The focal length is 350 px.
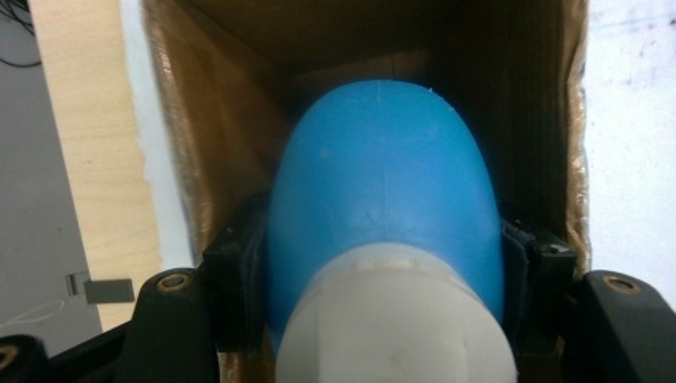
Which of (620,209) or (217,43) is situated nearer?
(217,43)

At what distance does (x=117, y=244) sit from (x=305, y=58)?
0.226 meters

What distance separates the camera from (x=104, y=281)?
0.963 feet

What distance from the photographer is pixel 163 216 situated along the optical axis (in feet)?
0.899

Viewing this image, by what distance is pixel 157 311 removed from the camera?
6.0 centimetres

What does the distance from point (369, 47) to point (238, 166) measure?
12.8 cm

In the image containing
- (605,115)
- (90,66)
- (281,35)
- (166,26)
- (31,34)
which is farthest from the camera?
(31,34)

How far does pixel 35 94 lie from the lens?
2.911ft

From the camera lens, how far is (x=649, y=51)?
0.221m

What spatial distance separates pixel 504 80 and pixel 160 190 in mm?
255

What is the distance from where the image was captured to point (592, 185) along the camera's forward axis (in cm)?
23.4

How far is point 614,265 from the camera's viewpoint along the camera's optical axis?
23.9 cm

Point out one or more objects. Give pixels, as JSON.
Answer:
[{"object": "white cap", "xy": [396, 324]}]

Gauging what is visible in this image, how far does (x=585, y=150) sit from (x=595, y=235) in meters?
0.060

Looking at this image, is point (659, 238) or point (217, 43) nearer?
point (217, 43)

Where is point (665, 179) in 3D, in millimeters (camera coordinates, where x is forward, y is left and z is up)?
(229, -220, 8)

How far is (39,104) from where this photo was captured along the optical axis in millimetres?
889

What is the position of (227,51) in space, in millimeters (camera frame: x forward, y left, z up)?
(121, 38, 49)
